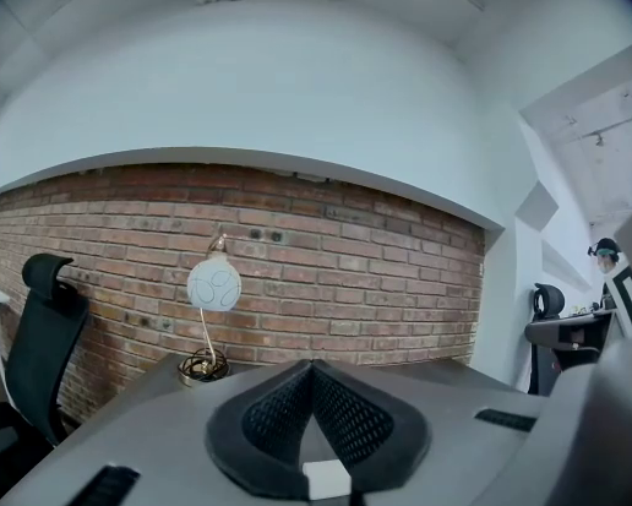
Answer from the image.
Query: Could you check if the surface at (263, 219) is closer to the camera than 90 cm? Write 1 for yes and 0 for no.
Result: 1
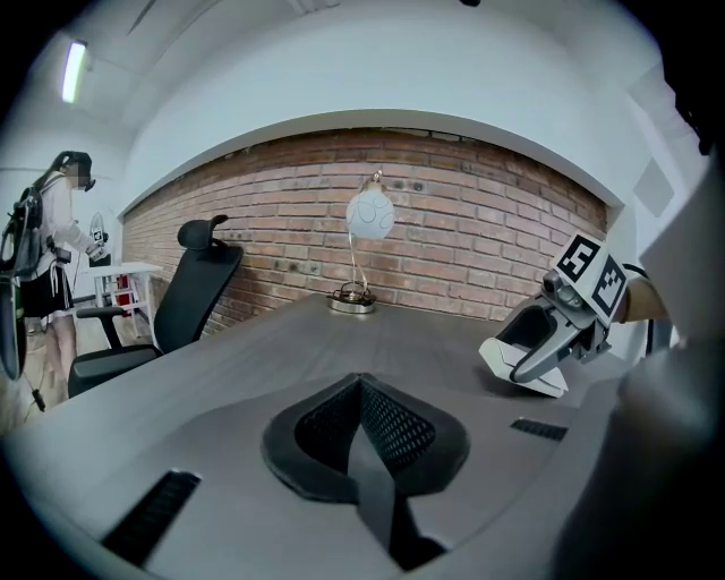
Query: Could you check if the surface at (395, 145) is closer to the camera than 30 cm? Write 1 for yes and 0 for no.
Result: 0
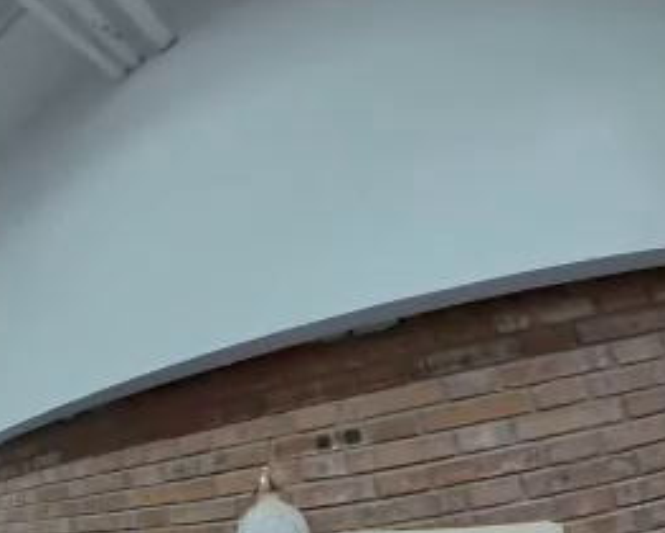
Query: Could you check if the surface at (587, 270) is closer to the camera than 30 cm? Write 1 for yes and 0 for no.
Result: 0
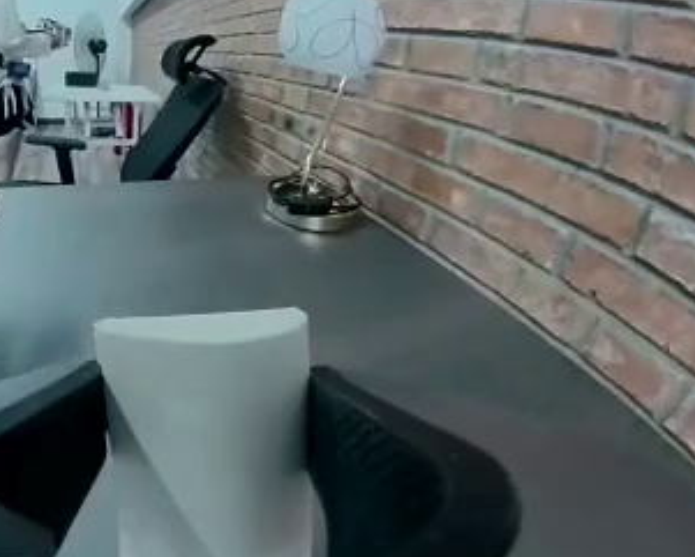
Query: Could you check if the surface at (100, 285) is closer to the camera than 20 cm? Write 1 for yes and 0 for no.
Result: 0
